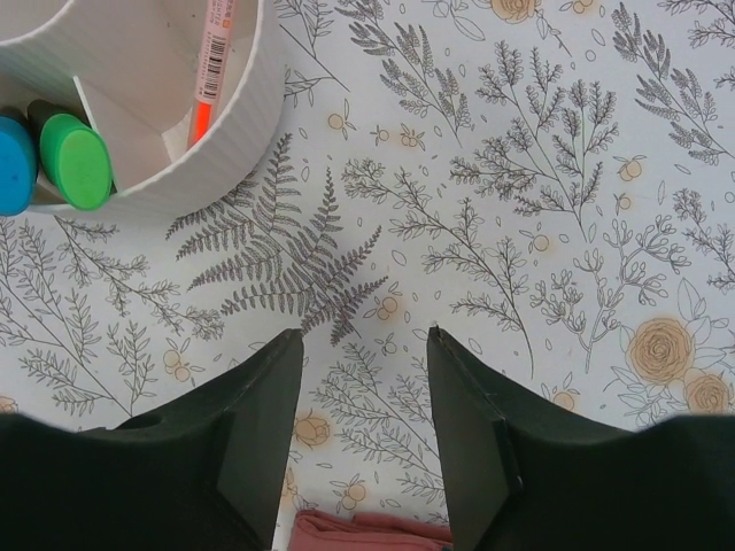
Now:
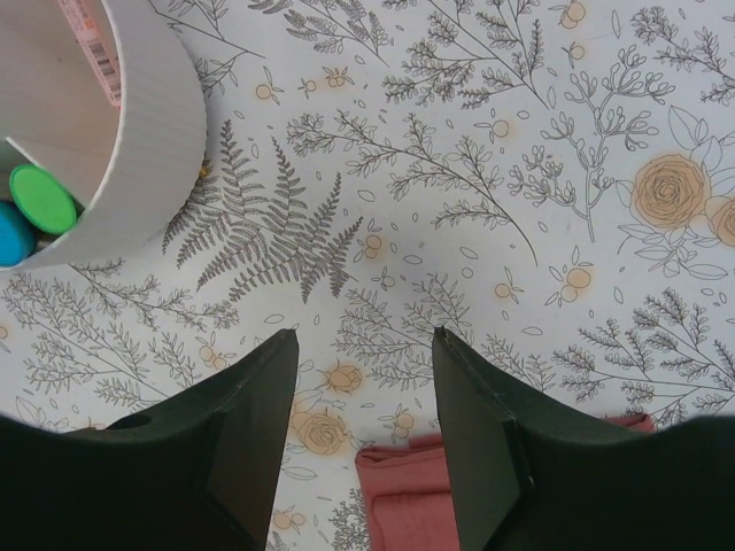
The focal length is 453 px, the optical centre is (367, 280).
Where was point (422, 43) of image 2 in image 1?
[498, 139]
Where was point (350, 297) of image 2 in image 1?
[347, 351]
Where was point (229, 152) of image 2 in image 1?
[278, 164]
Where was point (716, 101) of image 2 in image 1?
[717, 288]
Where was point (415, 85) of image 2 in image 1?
[479, 174]
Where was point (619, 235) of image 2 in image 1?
[609, 375]
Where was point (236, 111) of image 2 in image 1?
[301, 129]
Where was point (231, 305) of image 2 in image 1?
[219, 317]
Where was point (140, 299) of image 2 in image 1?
[120, 276]
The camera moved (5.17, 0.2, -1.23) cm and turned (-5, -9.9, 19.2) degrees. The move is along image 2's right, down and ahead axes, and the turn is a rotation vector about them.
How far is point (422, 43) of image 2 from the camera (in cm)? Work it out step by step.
Same point in image 1: (498, 139)
Lens distortion: small
Without the rotation = (498, 139) rotated by (5, 9.9, -19.2) degrees = (526, 32)
Disparity in x = 526 − 422 = 104 px
Pixels from centre = 526 − 367 = 159 px
Depth = (focal length × move right − pixels from centre × move ahead) / disparity = (453 × 5.17 − 159 × (-1.23)) / 104 = (2342.01 − (-195.57)) / 104 = 2537.58 / 104 = 24.4 cm
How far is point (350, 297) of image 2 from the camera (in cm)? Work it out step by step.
Same point in image 1: (347, 351)
Lens distortion: small
Without the rotation = (347, 351) rotated by (5, 9.9, -19.2) degrees = (442, 302)
Disparity in x = 442 − 350 = 92 px
Pixels from centre = 442 − 367 = 75 px
Depth = (focal length × move right − pixels from centre × move ahead) / disparity = (453 × 5.17 − 75 × (-1.23)) / 92 = (2342.01 − (-92.25)) / 92 = 2434.26 / 92 = 26.5 cm
